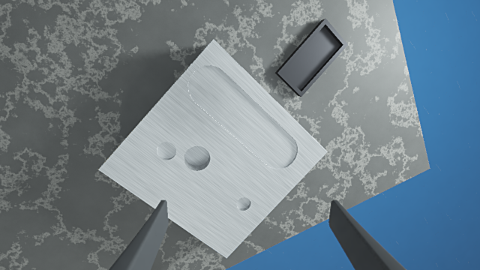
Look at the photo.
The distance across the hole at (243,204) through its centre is 21 mm.
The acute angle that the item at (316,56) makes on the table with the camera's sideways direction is 48°.
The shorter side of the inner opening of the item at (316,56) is 42 mm.
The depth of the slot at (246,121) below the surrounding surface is 4 mm.
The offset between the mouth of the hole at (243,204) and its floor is 6 mm.
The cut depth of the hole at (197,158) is 19 mm.
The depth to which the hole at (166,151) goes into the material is 6 mm.
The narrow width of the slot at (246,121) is 52 mm.
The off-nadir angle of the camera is 16°.
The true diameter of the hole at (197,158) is 34 mm.
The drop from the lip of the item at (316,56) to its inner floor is 8 mm.
